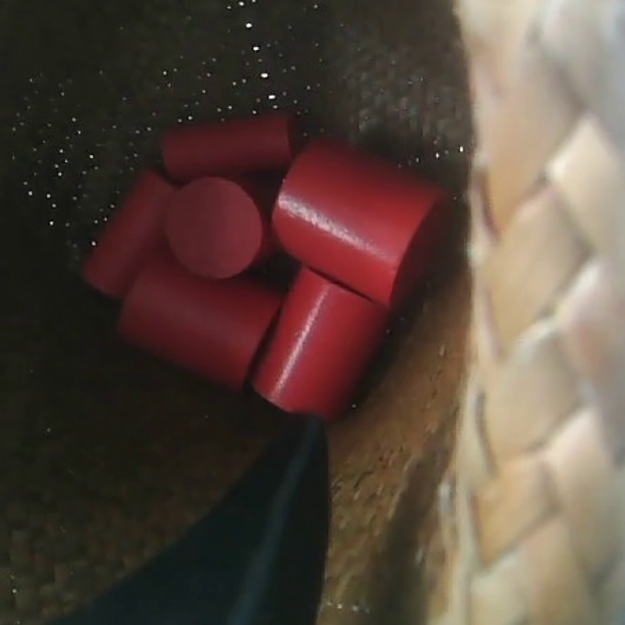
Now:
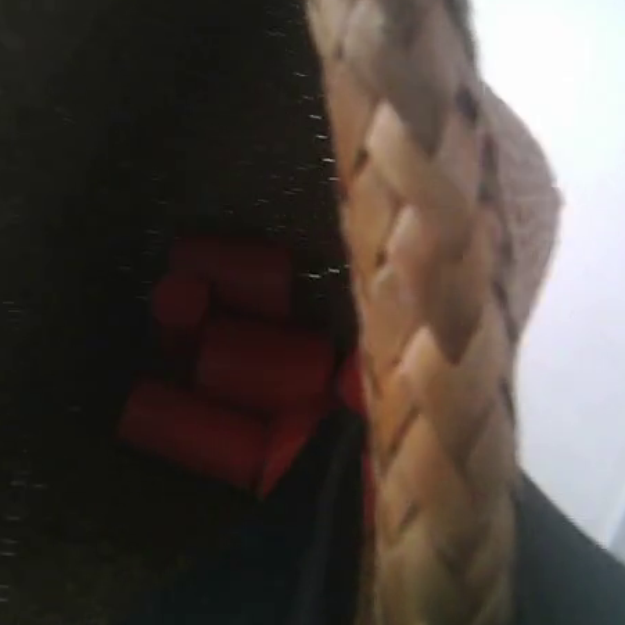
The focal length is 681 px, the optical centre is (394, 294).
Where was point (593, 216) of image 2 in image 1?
out of view
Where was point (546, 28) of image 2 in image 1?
out of view
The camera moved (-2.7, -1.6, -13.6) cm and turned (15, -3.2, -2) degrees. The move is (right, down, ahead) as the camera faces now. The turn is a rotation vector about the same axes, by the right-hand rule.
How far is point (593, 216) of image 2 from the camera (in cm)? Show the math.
In image 1: out of view, so can't triangulate
Depth by eye ≈ 54.3 cm
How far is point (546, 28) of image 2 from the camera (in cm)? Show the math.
In image 1: out of view, so can't triangulate
Depth by eye ≈ 65.7 cm
